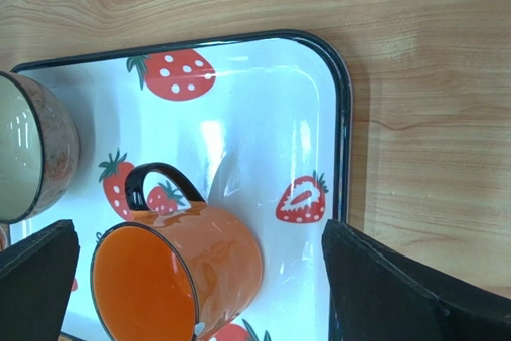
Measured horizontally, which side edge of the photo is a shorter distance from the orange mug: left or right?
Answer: left
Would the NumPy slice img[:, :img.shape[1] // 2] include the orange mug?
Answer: yes
